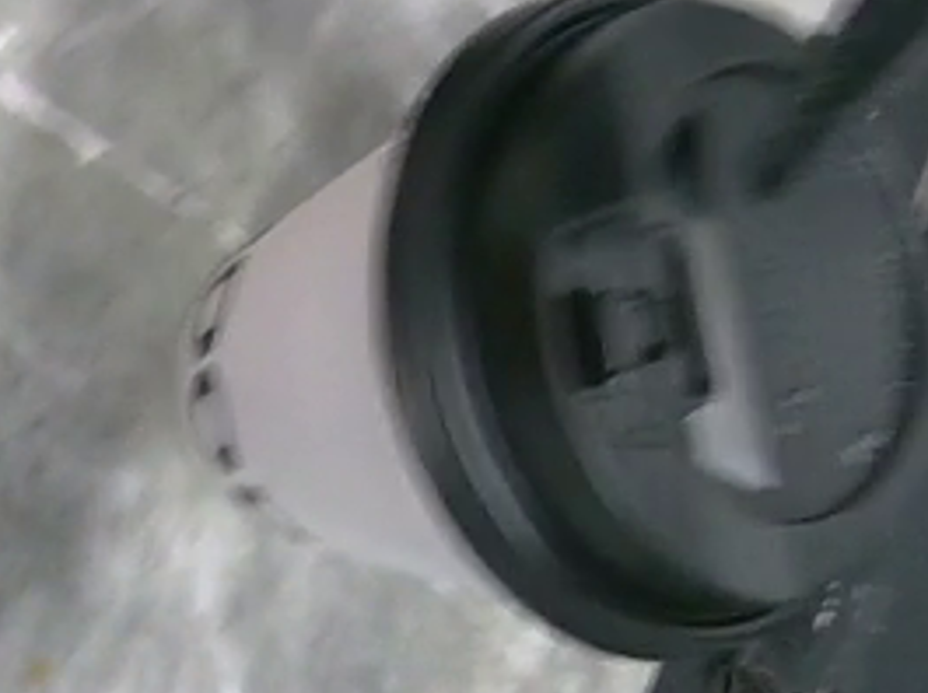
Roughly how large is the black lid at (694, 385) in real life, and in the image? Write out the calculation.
Physical size ≈ 8.1 cm
Opposite edges: (486, 33), (814, 587)
Apparent size = √((814 - 486)² + (587 - 33)²) = 644 px
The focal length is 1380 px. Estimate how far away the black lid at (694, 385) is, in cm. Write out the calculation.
Depth = focal length × physical size / apparent size = 1380 × 8.1 / 644 = 17.4 cm
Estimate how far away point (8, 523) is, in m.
0.253
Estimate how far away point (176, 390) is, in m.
0.268
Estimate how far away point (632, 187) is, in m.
0.166
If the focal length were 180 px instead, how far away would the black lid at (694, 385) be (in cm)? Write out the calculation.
Depth = focal length × physical size / apparent size = 180 × 8.1 / 644 = 2.3 cm
